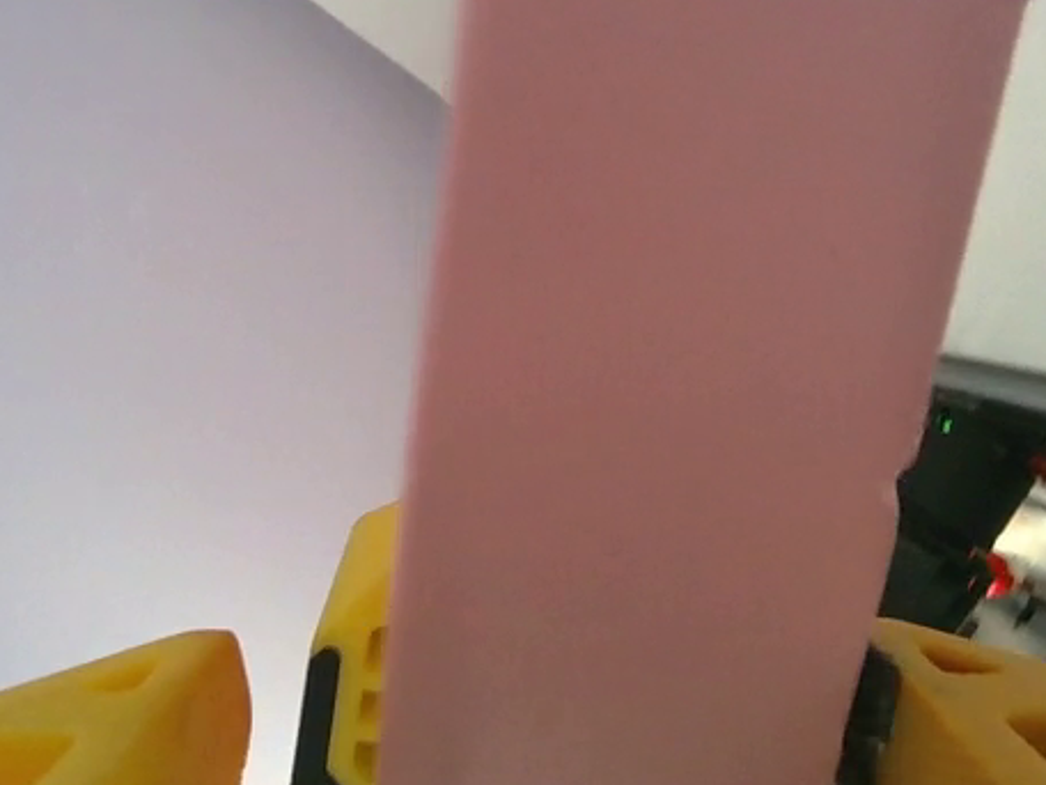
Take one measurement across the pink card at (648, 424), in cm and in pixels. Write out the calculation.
Physical size ≈ 4.0 cm
Edges: (418, 394), (907, 459)
Size in the image = √((907 - 418)² + (459 - 394)²) = 493 px
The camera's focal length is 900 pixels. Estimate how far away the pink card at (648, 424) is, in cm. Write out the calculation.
Depth = focal length · physical size / size in the image = 900 · 4.0 / 493 = 7.3 cm
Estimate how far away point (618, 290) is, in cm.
7.0
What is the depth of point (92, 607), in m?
0.71
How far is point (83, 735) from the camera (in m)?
0.07
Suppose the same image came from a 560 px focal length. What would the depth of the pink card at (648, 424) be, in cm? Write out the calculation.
Depth = focal length · physical size / size in the image = 560 · 4.0 / 493 = 4.5 cm
